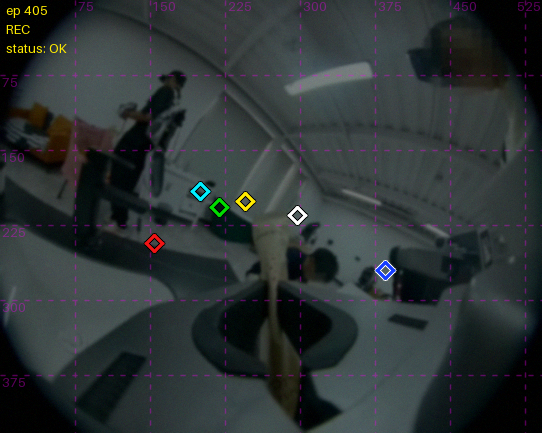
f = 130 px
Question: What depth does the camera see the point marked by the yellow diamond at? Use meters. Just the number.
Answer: 3.10

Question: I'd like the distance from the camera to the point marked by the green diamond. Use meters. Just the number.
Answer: 2.18

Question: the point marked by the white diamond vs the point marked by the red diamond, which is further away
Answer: point marked by the white diamond

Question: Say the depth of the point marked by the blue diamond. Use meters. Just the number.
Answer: 3.07

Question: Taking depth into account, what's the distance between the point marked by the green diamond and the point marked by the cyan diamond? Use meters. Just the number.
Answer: 0.44

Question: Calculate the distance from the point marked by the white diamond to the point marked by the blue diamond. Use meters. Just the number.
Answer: 3.51

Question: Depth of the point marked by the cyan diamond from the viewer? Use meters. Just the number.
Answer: 1.90

